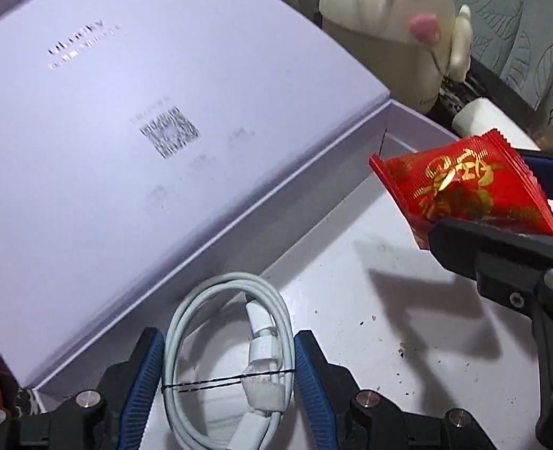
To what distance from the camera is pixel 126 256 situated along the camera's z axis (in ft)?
0.356

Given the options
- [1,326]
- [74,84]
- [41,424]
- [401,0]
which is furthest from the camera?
[401,0]

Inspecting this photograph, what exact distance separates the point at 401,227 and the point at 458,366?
0.084 m

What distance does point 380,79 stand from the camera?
19.3 centimetres

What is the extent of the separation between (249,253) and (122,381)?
0.264 ft

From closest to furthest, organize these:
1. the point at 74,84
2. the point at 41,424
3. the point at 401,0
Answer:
the point at 41,424
the point at 74,84
the point at 401,0

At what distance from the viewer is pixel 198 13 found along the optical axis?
14.9 cm

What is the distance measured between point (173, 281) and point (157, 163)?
0.154 ft

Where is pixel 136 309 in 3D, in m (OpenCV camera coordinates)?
(-0.050, 0.030, 0.107)

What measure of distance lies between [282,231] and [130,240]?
7.1 cm

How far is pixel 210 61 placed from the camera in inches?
5.51

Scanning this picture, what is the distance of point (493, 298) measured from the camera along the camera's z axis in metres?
0.073

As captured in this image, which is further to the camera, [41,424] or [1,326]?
[1,326]

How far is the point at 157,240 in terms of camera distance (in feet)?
0.370

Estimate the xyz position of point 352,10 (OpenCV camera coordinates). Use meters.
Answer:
(0.051, -0.129, 0.163)

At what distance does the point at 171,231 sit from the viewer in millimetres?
115

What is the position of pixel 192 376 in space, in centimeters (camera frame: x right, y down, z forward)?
(-3.8, 7.1, 13.6)

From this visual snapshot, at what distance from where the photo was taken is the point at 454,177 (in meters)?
0.092

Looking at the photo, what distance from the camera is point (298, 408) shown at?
0.433 feet

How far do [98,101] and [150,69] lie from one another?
0.094ft

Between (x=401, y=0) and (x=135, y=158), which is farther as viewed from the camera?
(x=401, y=0)

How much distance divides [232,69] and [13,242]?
12.4 centimetres

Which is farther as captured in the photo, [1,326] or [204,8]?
[204,8]
